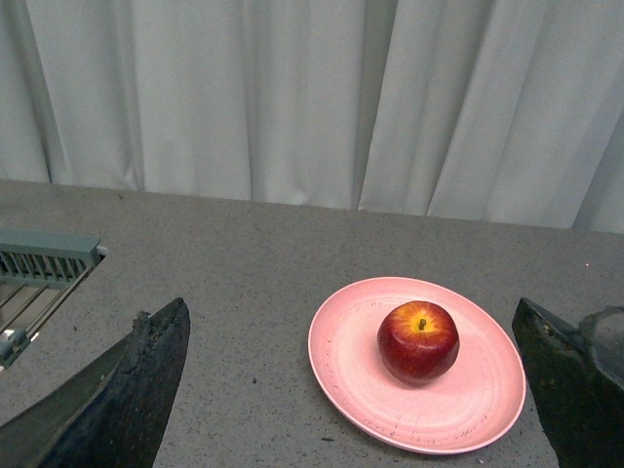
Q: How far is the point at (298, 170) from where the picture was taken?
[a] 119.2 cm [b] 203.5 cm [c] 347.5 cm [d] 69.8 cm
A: d
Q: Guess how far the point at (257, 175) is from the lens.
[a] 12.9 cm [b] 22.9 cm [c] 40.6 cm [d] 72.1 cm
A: d
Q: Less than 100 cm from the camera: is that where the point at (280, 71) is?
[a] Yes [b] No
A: a
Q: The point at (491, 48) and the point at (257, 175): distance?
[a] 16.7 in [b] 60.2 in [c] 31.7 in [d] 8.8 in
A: a
